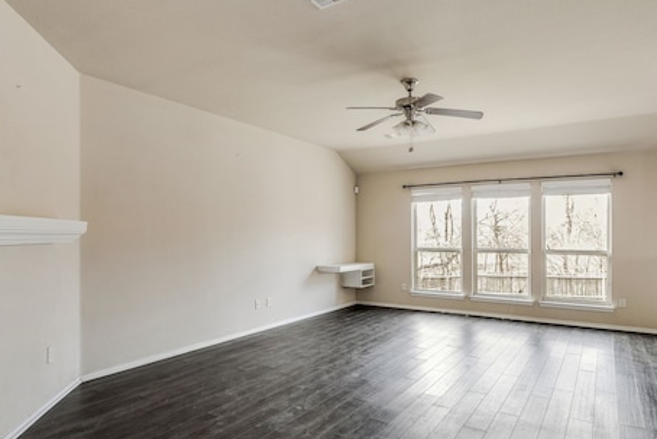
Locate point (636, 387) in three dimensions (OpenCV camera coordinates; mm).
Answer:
(2719, 1482, 3313)

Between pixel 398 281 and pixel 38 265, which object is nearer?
pixel 38 265

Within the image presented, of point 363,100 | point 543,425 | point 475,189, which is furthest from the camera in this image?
point 475,189

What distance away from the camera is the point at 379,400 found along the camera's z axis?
10.4ft

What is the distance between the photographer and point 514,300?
6250 mm

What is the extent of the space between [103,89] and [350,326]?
4151mm

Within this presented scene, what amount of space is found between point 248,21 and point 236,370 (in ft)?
10.1

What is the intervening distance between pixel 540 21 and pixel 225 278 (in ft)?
13.8

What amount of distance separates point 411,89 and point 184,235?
2.94 m

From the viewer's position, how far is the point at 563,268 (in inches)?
234

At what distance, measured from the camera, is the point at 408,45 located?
3.17 metres

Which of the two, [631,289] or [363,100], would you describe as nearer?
[363,100]

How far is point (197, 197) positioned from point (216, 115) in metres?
1.06

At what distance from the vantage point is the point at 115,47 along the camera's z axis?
3.36 metres

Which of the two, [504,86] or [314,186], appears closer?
[504,86]

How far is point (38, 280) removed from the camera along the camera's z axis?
3.10m

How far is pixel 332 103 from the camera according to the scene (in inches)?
182

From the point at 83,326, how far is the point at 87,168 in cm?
144

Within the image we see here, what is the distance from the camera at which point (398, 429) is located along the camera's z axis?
2.67m

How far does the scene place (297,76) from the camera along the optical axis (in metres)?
3.85

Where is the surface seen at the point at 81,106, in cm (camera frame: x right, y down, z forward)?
(-223, -101, 389)

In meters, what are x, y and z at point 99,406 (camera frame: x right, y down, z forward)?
(-1.78, 1.46, 3.18)

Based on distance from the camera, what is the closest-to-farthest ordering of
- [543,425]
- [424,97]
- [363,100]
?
[543,425] → [424,97] → [363,100]
